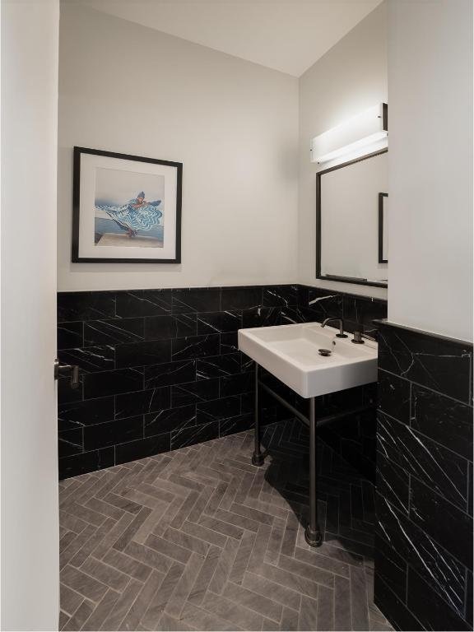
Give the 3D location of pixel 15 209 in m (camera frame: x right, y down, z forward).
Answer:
(-0.45, -0.22, 0.67)

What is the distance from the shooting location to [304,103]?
2832mm

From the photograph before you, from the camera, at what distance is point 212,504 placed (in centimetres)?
206

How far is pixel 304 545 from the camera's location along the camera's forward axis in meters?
1.77

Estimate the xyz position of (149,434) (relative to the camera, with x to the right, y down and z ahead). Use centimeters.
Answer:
(-67, 90, 254)

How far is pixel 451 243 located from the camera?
1130 millimetres

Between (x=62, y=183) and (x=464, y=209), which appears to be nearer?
(x=464, y=209)

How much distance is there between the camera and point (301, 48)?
2.52m

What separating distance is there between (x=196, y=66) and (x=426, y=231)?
7.49 ft

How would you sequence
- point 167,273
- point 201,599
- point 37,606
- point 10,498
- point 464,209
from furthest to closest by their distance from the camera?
point 167,273 > point 201,599 > point 464,209 > point 37,606 > point 10,498

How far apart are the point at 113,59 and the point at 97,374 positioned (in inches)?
85.5

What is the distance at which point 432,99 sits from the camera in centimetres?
118

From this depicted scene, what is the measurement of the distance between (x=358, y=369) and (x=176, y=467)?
59.5 inches

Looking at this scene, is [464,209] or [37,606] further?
[464,209]

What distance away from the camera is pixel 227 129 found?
2.65 metres

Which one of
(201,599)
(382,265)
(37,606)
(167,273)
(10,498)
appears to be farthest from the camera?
(167,273)

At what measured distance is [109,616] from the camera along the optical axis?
140 centimetres

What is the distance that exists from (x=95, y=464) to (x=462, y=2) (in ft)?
9.85

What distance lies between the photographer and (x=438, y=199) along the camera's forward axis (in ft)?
3.84

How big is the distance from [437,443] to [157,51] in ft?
9.67

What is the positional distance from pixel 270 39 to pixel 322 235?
1.47 meters

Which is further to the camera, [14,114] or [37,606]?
[37,606]

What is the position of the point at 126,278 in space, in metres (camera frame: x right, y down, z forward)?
(-0.81, -0.27, 2.42)
